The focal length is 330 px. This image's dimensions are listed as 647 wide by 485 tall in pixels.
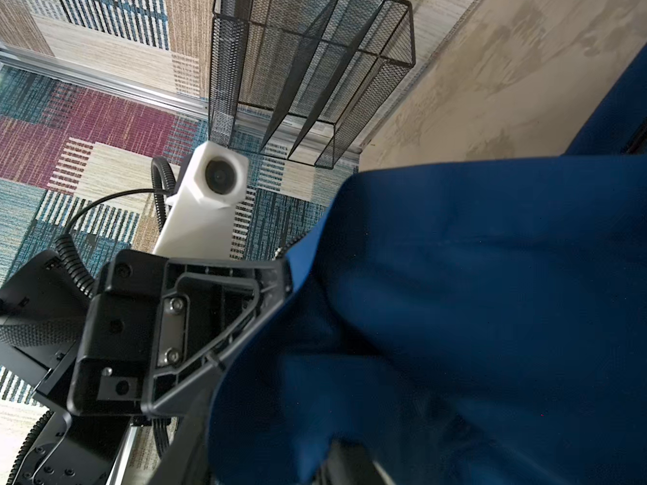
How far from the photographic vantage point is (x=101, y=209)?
26.44 inches

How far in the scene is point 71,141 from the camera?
68.1 centimetres

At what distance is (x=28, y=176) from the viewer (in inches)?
24.72

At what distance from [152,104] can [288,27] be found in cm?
41.7

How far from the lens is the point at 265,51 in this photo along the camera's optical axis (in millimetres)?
643

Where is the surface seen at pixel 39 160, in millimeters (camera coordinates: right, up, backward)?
(-657, 177, -644)

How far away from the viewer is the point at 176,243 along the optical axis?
0.617ft

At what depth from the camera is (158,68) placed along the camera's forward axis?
0.698m

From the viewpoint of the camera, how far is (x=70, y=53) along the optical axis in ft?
2.179

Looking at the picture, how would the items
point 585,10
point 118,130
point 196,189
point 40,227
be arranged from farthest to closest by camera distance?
point 118,130
point 40,227
point 585,10
point 196,189

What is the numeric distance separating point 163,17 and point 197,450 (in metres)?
0.749

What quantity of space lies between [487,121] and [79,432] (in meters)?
0.517

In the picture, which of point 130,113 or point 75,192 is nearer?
point 75,192

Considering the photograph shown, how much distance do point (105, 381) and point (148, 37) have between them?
732mm

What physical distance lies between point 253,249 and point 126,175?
1.147 feet

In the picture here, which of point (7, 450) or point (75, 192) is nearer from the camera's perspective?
point (7, 450)

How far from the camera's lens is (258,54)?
650 mm

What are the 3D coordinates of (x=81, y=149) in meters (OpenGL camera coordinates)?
(-0.580, 0.209, -0.685)

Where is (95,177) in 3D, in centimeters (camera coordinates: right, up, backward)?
(-53.8, 14.3, -68.2)

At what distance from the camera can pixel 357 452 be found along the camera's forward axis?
0.250ft

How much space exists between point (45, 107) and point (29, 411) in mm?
638

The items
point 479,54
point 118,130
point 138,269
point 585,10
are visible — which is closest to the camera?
point 138,269

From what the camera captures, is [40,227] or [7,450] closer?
[7,450]
